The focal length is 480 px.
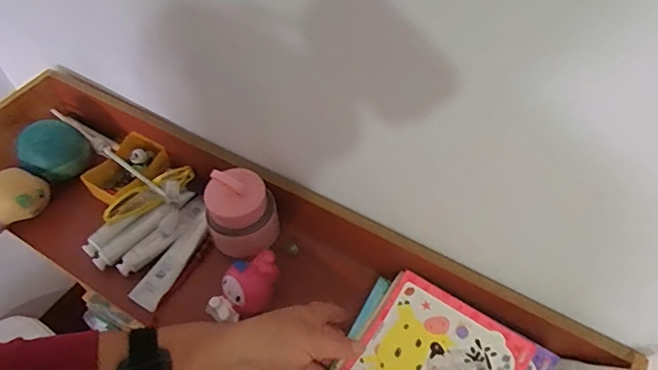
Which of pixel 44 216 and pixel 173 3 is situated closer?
pixel 173 3

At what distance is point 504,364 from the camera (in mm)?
446

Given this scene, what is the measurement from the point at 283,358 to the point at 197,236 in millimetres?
237

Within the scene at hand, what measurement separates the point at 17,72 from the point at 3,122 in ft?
0.289

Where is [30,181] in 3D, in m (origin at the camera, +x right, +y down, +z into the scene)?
(-0.363, -0.005, 0.585)

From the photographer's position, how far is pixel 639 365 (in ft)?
1.352

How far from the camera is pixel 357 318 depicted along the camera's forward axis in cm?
50.7

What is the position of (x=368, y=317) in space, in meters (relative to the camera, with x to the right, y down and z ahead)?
(0.042, 0.138, 0.504)

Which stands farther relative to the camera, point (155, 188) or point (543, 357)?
point (155, 188)

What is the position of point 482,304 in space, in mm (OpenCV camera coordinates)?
(169, 131, 529)

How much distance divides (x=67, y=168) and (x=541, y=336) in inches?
23.45

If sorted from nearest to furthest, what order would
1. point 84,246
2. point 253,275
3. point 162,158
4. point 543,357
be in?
point 543,357
point 253,275
point 84,246
point 162,158

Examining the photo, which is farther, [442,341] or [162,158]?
[162,158]

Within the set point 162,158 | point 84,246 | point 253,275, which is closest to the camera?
point 253,275

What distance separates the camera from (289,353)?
15.52 inches

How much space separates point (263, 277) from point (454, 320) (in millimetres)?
201

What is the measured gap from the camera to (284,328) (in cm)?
40.2

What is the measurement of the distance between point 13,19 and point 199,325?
0.402m

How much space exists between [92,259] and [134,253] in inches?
1.95

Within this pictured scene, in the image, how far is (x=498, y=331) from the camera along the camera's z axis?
45.8 centimetres

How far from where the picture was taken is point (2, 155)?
692 mm

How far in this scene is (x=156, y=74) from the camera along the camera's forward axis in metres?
0.686

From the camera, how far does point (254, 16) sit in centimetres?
56.7
